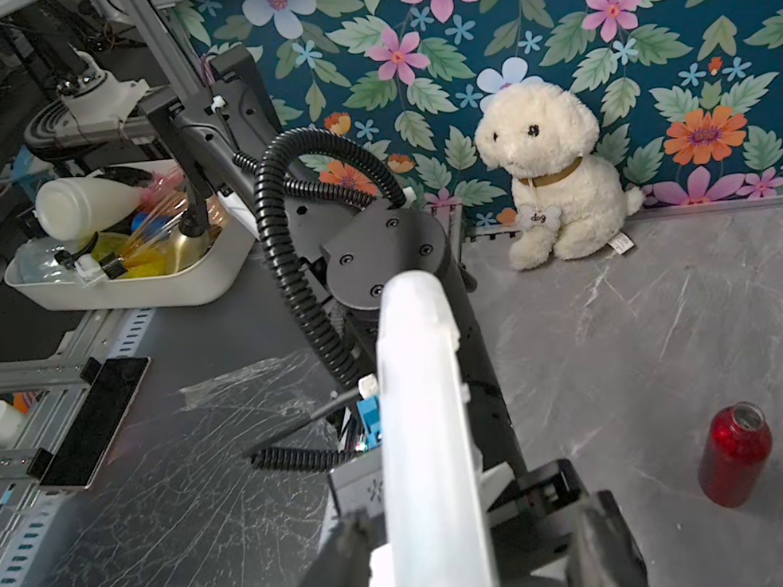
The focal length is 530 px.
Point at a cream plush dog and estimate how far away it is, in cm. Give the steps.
Location: (535, 135)
Endpoints: (532, 79), (585, 256)
Size in the image = √((585 - 532)² + (256 - 79)²) = 185 px
True size ≈ 22.3 cm
Distance from the camera = focal length · true size / size in the image = 530 · 22.3 / 185 = 63.9 cm
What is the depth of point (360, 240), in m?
0.258
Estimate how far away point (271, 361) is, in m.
0.713
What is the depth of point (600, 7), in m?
0.608
